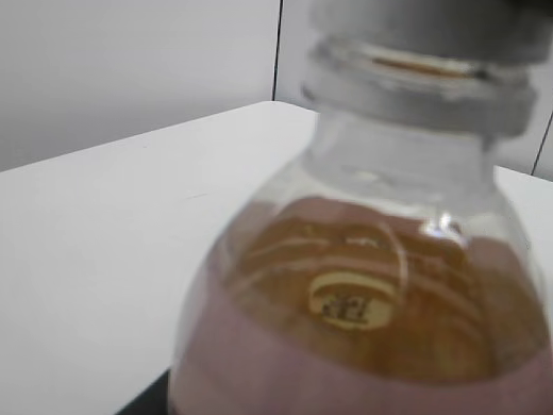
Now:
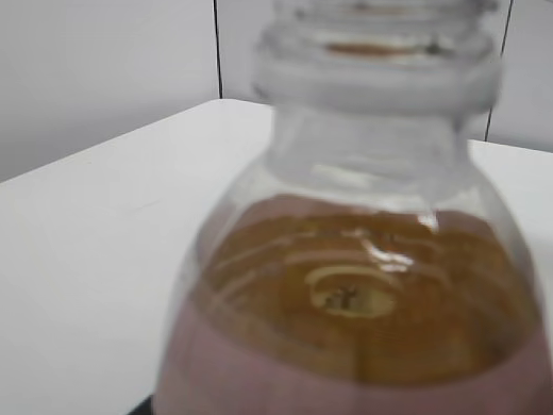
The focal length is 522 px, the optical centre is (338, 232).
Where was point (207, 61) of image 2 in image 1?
[264, 62]
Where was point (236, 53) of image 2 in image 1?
[292, 59]
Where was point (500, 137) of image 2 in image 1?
[544, 173]
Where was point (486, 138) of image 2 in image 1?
[532, 173]
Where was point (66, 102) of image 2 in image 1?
[127, 87]
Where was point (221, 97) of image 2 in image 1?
[273, 99]
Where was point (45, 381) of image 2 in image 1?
[87, 351]
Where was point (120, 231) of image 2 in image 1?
[167, 217]
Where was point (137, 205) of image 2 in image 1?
[185, 194]
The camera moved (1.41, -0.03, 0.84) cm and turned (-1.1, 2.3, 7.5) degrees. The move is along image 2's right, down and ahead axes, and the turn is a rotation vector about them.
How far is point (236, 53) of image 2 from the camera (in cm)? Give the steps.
Same point in image 1: (292, 59)
Lens distortion: small
Without the rotation = (292, 59) rotated by (1.1, -2.3, -7.5) degrees = (247, 56)
Disparity in x = 247 - 236 = 11 px
Pixels from centre = 247 - 338 = -91 px
Depth = (focal length × move right - pixels from centre × move ahead) / disparity = (522 × 1.41 - (-91) × 0.84) / 11 = (736.02 - (-76.44)) / 11 = 812.46 / 11 = 73.9 cm
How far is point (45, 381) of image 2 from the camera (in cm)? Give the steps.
Same point in image 1: (87, 351)
Lens distortion: small
Without the rotation = (87, 351) rotated by (1.1, -2.3, -7.5) degrees = (79, 376)
Disparity in x = 79 - 45 = 34 px
Pixels from centre = 79 - 338 = -259 px
Depth = (focal length × move right - pixels from centre × move ahead) / disparity = (522 × 1.41 - (-259) × 0.84) / 34 = (736.02 - (-217.56)) / 34 = 953.58 / 34 = 28.0 cm
